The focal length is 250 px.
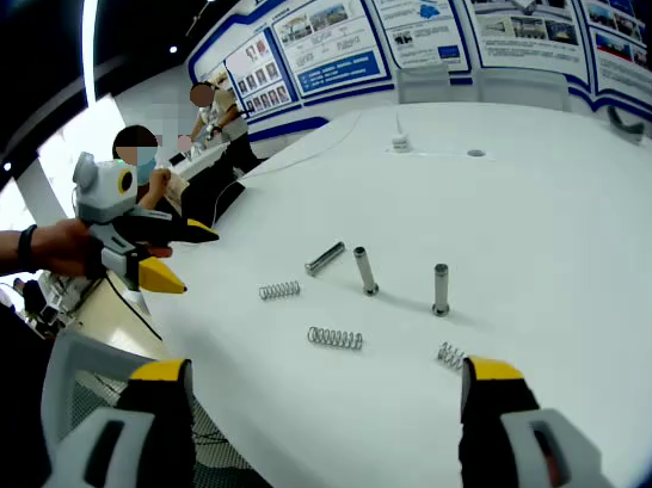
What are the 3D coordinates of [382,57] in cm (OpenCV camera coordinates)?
(50.4, -167.2, 176.2)

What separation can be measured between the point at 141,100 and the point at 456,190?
476.7 cm

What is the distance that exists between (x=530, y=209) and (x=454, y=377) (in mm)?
261

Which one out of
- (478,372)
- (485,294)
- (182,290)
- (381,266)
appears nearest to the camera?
(478,372)

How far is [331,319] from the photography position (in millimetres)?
253

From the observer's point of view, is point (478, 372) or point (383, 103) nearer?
point (478, 372)

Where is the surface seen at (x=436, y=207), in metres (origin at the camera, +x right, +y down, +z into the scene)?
(0.160, -0.054, 0.338)

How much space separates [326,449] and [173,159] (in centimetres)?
350.5

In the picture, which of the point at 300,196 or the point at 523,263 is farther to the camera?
the point at 300,196

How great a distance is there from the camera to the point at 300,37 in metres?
1.984

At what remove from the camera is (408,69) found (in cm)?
159.4

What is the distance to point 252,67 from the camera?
2597 millimetres

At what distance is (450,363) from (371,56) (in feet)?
8.064

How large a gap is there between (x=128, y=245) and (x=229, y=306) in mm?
170

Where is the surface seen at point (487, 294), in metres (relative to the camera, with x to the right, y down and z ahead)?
(0.158, 0.049, 0.206)

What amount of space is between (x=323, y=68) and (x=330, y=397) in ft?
9.144

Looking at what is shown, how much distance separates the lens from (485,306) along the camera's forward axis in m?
0.198

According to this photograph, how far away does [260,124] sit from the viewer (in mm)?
3303

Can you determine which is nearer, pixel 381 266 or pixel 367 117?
pixel 381 266

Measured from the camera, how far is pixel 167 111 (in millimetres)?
3285

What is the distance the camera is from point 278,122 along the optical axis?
3.078 m

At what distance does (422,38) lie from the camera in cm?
142.4

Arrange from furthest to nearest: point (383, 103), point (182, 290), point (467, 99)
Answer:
point (383, 103) → point (467, 99) → point (182, 290)
